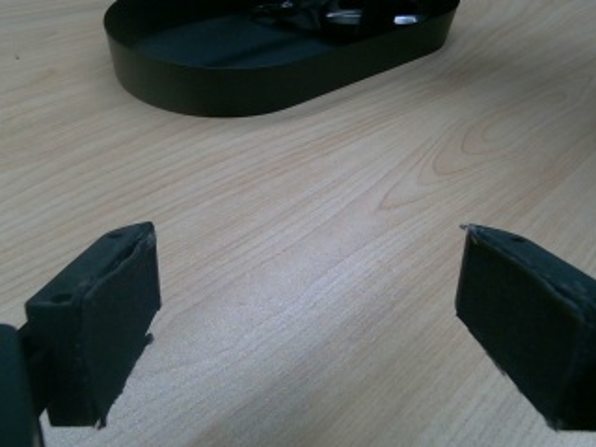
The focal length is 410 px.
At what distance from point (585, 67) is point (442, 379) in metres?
0.32

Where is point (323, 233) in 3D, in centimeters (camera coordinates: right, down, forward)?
(1.1, 0.5, 18.7)

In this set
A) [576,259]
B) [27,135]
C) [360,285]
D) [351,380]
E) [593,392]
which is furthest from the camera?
[27,135]

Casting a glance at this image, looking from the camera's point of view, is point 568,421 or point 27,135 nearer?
point 568,421

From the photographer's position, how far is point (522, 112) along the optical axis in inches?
11.01

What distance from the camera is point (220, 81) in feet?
0.75

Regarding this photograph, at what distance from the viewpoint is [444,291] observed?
0.560 feet

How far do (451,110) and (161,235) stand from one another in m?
0.20

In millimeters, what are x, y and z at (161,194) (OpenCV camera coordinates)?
(-67, -14, 194)

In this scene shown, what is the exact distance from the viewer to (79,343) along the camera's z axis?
0.06 metres

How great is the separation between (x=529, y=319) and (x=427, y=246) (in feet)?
0.37

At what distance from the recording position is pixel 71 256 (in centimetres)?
16.4

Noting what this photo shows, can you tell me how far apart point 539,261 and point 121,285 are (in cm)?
7.8

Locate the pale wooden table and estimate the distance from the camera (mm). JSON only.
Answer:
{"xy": [313, 196], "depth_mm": 204}

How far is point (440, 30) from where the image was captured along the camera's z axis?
12.70 inches

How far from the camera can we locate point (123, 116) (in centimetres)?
23.8

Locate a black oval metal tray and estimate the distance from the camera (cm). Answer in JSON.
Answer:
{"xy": [248, 79], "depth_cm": 23.1}

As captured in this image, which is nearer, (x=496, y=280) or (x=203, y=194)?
(x=496, y=280)

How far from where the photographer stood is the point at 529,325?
76mm
